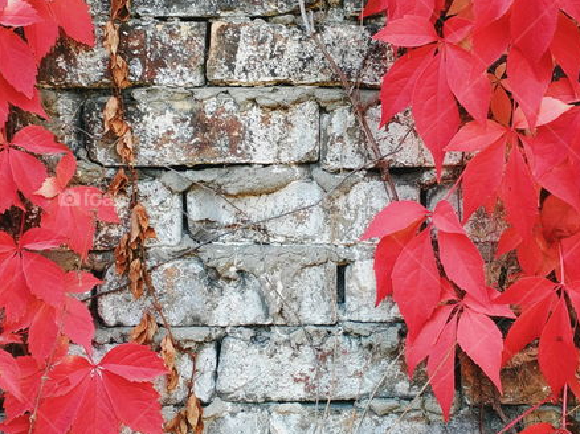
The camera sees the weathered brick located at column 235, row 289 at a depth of 960 mm.
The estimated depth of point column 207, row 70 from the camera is 936 mm.
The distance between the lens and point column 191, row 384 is 955 mm.
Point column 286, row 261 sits 960 mm from the camera.
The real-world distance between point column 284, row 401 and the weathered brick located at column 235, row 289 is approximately 131 mm.
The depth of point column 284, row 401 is 967 mm.
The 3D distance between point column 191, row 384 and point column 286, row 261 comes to 163 mm.
